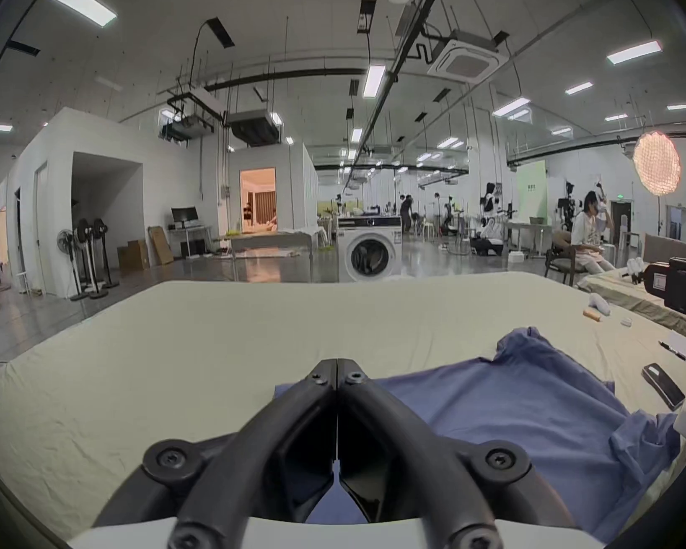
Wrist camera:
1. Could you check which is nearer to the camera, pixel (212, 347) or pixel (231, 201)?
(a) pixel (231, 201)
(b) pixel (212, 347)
(b) pixel (212, 347)
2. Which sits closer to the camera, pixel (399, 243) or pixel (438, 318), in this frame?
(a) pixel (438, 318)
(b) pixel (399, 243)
(a) pixel (438, 318)
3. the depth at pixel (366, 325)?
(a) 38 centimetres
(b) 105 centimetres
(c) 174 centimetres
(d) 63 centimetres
(d) 63 centimetres
